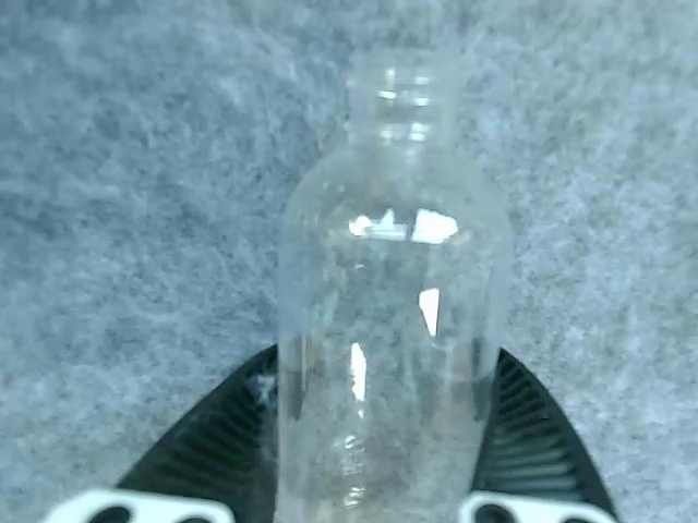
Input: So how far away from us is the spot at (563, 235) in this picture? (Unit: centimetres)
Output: 11.1 cm.
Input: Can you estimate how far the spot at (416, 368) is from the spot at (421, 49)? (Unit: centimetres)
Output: 6.7 cm.
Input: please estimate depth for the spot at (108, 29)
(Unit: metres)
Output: 0.093 m.
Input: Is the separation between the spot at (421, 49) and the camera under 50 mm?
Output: No.
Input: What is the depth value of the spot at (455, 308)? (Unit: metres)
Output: 0.107 m.
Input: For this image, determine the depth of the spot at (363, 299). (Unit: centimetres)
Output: 10.5 cm.
